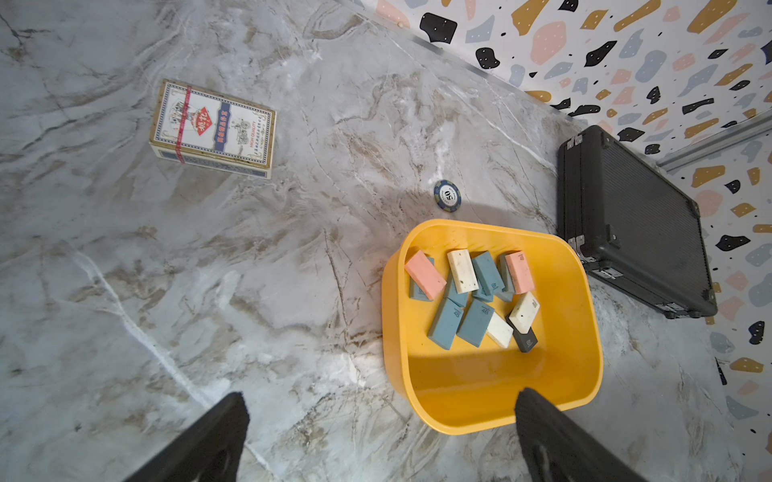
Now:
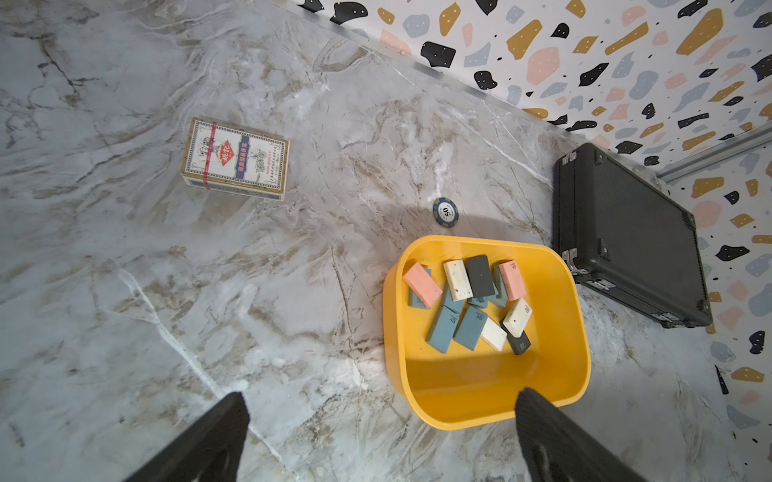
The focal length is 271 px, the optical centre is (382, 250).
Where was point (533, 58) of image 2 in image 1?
[539, 33]
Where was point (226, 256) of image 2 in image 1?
[204, 239]
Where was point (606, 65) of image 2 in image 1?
[613, 43]
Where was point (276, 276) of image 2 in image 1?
[262, 262]
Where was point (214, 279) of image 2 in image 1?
[189, 265]
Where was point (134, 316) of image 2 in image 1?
[94, 306]
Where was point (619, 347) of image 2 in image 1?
[624, 339]
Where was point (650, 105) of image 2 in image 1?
[656, 88]
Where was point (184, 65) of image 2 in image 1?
[154, 21]
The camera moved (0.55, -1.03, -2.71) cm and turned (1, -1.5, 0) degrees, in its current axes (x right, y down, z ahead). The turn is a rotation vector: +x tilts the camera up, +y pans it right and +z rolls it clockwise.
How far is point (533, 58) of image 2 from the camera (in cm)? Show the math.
In image 1: (539, 33)
Lens distortion: small, but non-square pixels can throw off triangulation
Estimated depth ~ 43.9 cm
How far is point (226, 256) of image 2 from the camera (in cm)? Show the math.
In image 1: (204, 239)
Lens distortion: small
Without the rotation = (204, 239) rotated by (-1, 1.5, 0) degrees = (214, 244)
Parallax in x = 214 - 226 = -12 px
Pixels from centre = 214 - 382 = -168 px
Depth = (focal length * move right - pixels from centre * move ahead) / parallax = (271 * 0.55 - (-168) * (-2.71)) / (-12) = (149.05 - 455.28) / (-12) = -306.23 / (-12) = 25.5 cm
